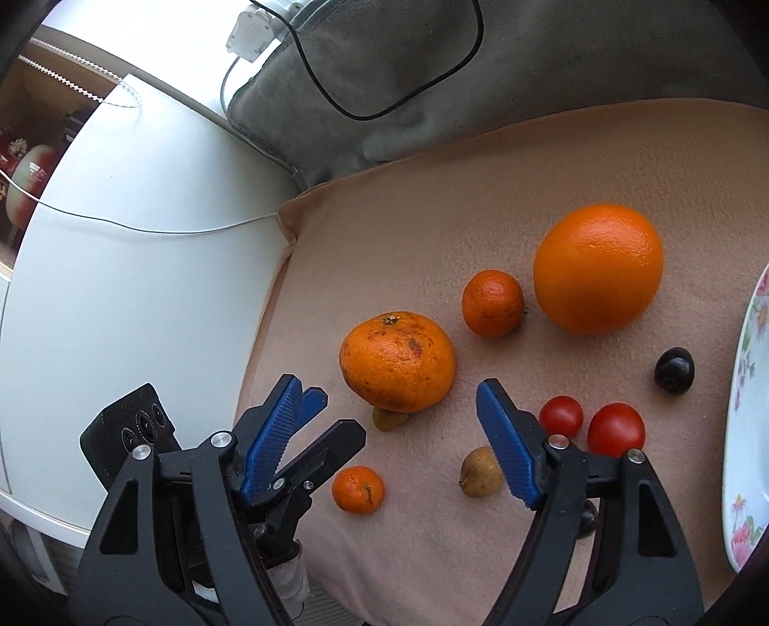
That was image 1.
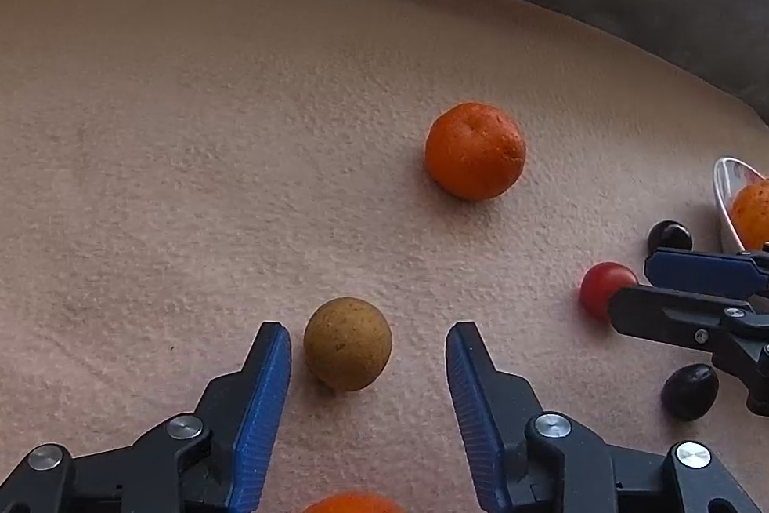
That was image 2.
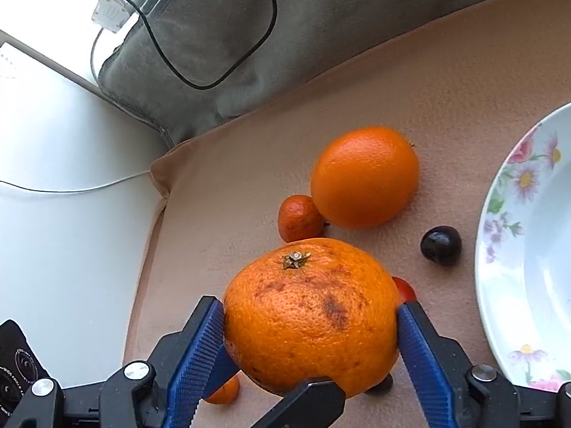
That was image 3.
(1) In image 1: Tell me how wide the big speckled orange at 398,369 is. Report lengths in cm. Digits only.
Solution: 6.6
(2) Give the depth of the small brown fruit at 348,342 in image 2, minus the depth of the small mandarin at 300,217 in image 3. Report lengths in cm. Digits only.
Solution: -13.5
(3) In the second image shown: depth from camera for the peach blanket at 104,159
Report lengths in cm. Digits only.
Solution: 15.4
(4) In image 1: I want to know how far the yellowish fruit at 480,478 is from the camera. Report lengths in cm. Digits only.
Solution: 13.1
